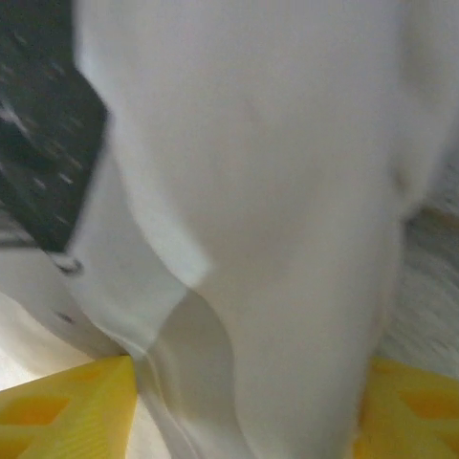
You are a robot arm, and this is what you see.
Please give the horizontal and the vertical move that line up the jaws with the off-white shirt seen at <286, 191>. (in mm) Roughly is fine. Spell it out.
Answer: Ten millimetres right, then forty-seven millimetres up.
